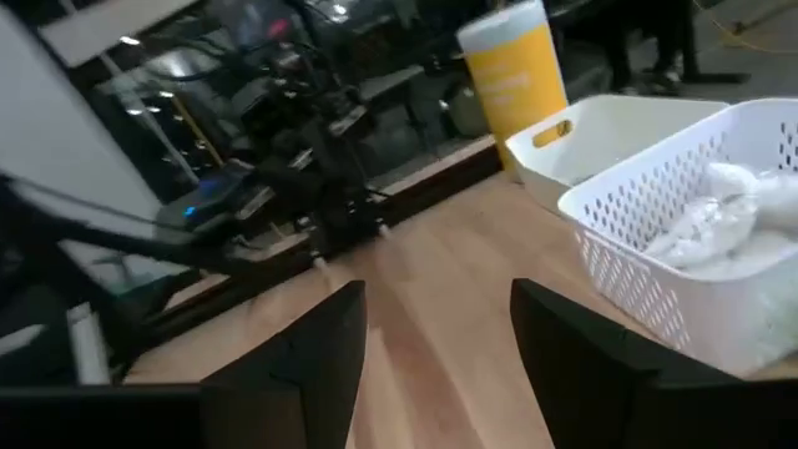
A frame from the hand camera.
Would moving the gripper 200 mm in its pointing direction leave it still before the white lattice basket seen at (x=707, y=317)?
no
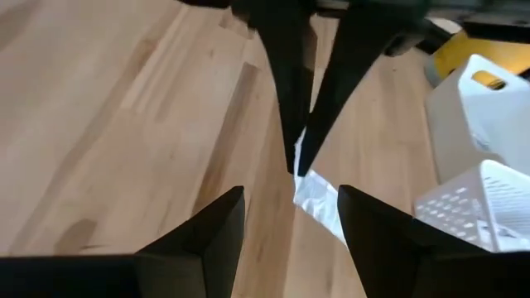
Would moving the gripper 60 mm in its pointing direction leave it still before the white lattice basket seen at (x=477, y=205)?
yes
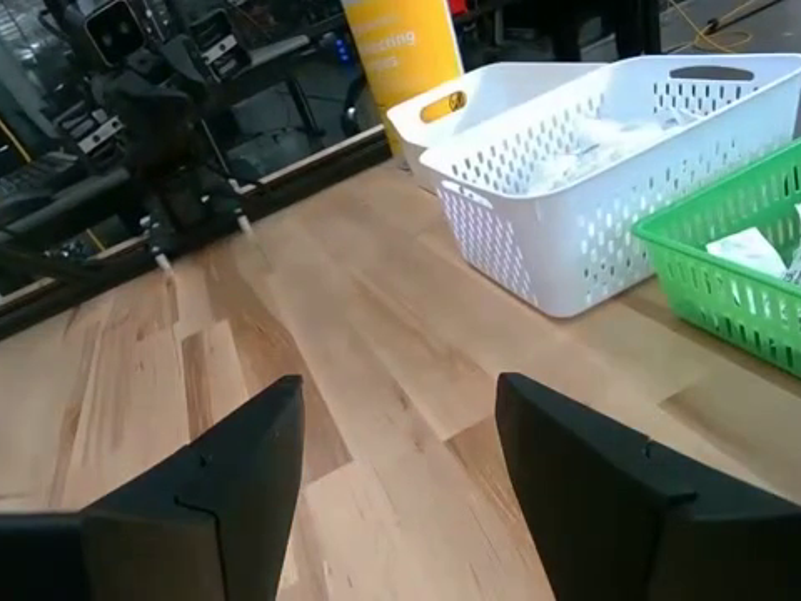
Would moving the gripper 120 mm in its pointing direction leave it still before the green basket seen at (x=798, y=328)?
no
